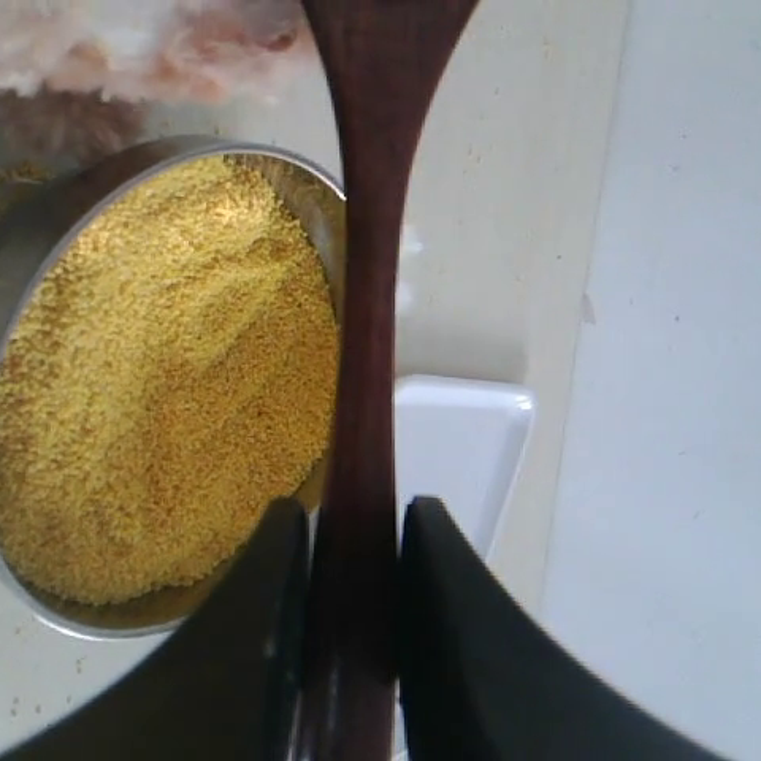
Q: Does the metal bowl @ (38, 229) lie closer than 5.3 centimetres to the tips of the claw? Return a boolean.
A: False
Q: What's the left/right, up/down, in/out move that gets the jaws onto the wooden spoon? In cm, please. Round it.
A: Roughly 0 centimetres to the right, 7 centimetres up and 1 centimetre forward.
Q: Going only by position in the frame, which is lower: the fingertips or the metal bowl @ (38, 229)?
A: In the frame, the fingertips appear lower than the metal bowl @ (38, 229).
